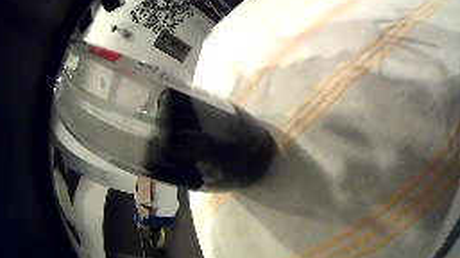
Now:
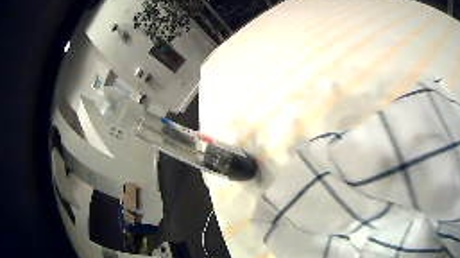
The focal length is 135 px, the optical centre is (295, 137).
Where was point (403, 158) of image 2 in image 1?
moved
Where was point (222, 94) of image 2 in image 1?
[218, 50]
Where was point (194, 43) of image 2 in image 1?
[197, 29]
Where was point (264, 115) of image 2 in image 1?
[282, 45]
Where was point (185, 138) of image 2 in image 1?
moved
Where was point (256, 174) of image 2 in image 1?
[270, 172]
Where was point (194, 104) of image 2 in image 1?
hidden
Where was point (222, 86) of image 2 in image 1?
[220, 44]
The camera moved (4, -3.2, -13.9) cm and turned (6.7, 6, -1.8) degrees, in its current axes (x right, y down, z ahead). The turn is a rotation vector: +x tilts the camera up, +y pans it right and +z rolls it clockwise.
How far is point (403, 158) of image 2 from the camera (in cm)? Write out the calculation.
Same point in image 1: it moved, so can't triangulate
Estimated depth: about 7.9 cm
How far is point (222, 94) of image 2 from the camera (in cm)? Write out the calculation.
Same point in image 1: (218, 50)
Lens distortion: too large to triangulate
Estimated depth: about 37.9 cm
